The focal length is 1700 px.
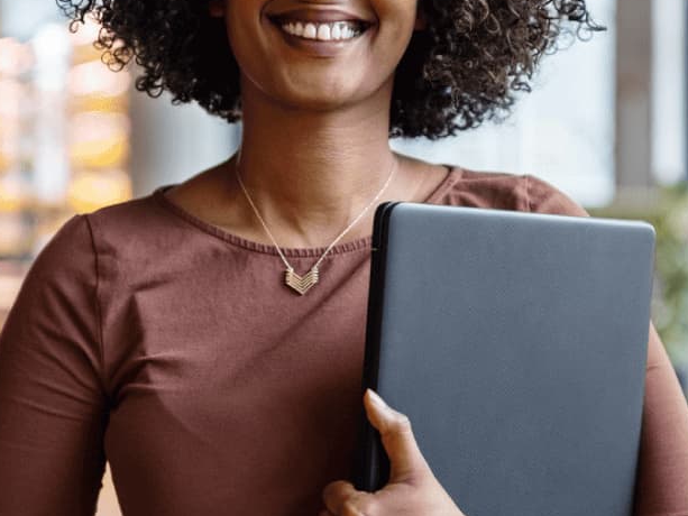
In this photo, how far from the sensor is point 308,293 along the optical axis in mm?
1059

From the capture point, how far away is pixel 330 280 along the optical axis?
1.06m

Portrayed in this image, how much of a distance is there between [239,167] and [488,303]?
23 cm

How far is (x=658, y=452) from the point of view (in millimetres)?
1072

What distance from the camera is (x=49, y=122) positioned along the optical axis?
1362 cm

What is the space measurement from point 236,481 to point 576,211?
294mm

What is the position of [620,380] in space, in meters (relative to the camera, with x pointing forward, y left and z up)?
(1.02, -0.17, -0.07)

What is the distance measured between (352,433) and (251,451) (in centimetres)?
6

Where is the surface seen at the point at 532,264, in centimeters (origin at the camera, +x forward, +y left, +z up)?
(98, -11, 0)

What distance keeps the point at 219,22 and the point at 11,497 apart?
364mm

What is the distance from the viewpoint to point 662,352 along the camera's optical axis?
1.10 metres

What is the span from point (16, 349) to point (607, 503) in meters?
0.38

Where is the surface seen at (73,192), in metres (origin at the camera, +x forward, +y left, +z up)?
(13.30, 2.10, 0.51)

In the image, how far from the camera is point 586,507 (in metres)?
1.03

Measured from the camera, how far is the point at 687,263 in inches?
278

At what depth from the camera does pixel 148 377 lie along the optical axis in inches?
40.7

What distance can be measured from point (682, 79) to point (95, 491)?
51.3ft

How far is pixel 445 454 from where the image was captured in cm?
97
